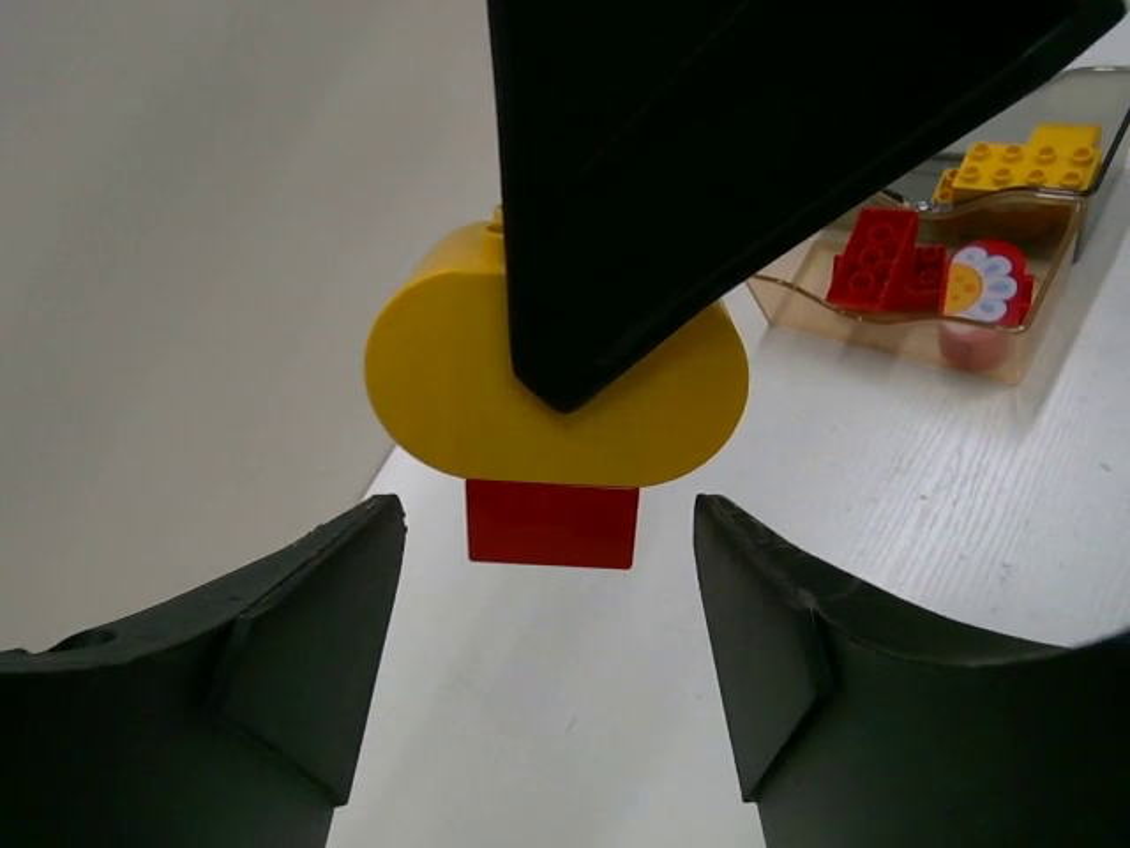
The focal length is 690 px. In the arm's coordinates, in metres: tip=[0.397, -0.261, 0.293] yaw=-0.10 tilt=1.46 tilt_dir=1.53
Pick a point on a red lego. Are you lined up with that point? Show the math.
Red lego: pixel (551, 523)
Where the gripper would land, going straight down: (543, 509)
Offset right in the image ≈ 0.009 m
Offset up in the image ≈ -0.010 m
Image right, in the arm's axes = (cos(yaw), sin(yaw)) = (cos(-0.10), sin(-0.10)) = (0.995, -0.100)
Image up, in the arm's axes = (-sin(yaw), cos(yaw)) = (0.100, 0.995)
Move = offset right * image right + offset up * image up = 0.009 * (0.995, -0.100) + (-0.010) * (0.100, 0.995) = (0.008, -0.011) m
New position = tip + move = (0.397, -0.261) + (0.008, -0.011) = (0.405, -0.272) m
Distance to move = sqrt(0.008^2 + (-0.011)^2) = 0.014 m
Lined up (within 0.02 m)? 0.014 < 0.02, so yes
